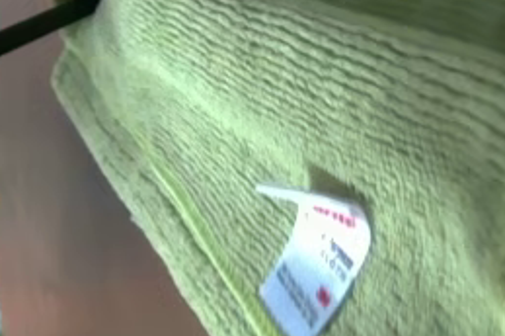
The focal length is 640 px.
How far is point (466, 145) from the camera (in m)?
0.09
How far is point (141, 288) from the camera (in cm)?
27.4
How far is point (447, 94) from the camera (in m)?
0.09
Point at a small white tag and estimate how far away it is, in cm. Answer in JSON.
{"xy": [305, 288], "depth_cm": 13.4}
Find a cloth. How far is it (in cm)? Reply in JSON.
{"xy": [373, 38], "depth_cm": 10.8}
